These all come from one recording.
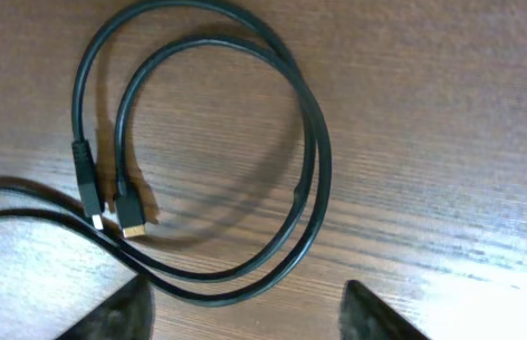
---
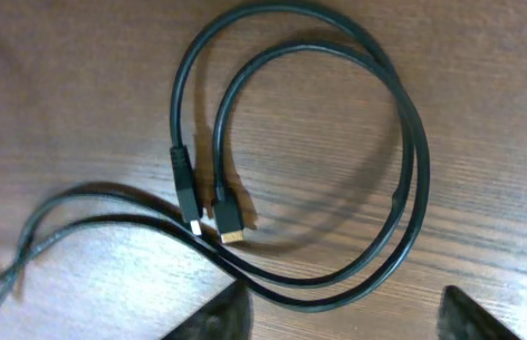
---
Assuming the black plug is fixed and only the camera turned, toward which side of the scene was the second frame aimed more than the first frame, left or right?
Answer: Left.
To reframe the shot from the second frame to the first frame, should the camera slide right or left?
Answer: Right.
